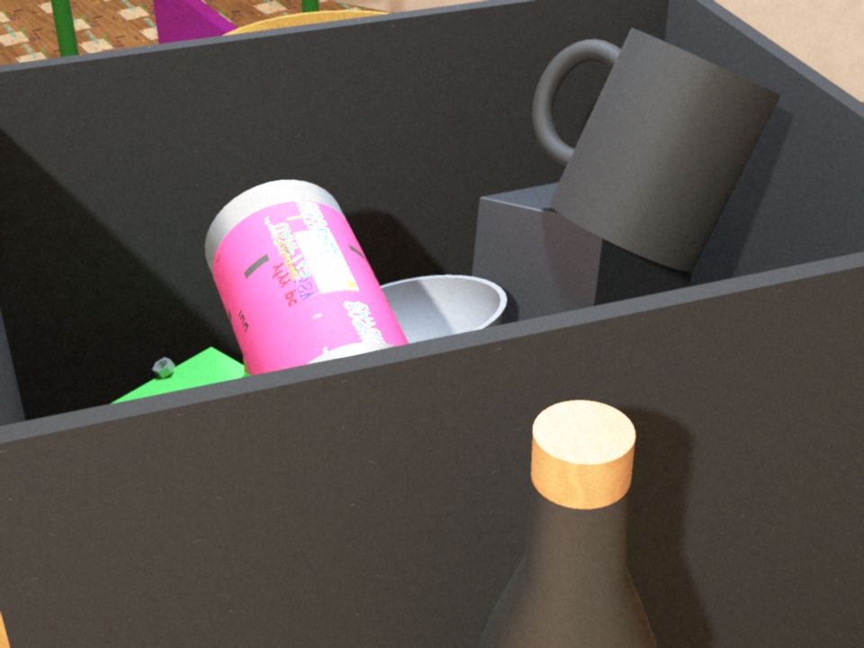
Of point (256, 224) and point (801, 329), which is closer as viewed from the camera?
point (801, 329)

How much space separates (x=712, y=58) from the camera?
2.329 feet

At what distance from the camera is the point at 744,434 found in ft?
1.699

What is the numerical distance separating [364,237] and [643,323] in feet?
1.038

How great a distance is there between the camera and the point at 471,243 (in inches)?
31.02

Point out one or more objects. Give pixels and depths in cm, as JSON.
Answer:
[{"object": "nut", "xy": [163, 367], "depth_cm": 70.9}]

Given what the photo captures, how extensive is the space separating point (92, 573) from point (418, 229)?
0.366m

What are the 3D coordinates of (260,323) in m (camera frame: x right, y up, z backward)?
(-0.072, 0.000, -0.565)

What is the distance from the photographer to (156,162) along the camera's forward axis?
694 millimetres

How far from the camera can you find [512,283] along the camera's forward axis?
0.671m

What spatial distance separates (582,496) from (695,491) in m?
0.151

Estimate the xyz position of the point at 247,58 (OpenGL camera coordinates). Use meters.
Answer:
(-0.094, 0.135, -0.681)

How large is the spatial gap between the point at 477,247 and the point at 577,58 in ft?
0.365

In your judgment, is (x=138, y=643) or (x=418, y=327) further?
(x=418, y=327)

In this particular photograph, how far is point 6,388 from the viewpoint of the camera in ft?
1.983

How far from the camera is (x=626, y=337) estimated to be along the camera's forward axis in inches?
18.52

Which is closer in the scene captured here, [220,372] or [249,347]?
[249,347]

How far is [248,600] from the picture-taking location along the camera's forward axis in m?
0.479
